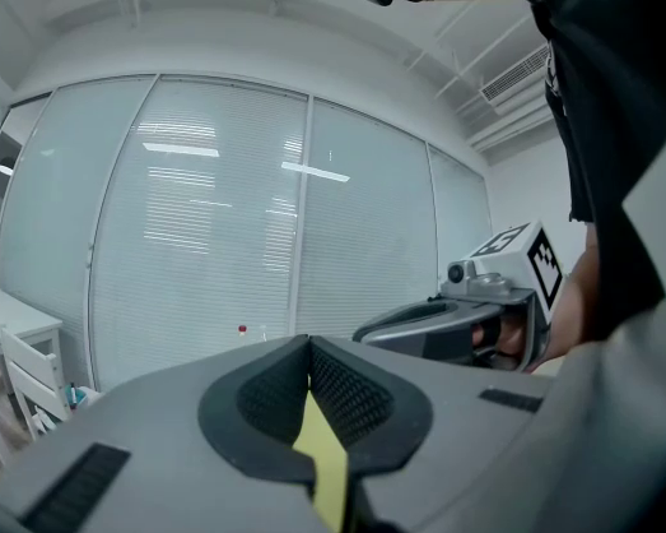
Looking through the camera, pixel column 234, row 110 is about 863 millimeters away.
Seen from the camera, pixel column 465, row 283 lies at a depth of 157 millimeters.
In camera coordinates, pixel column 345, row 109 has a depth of 1170 millimeters.
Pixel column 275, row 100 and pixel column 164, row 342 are 1620 millimeters apart.
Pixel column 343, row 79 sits 1183 millimeters from the camera.
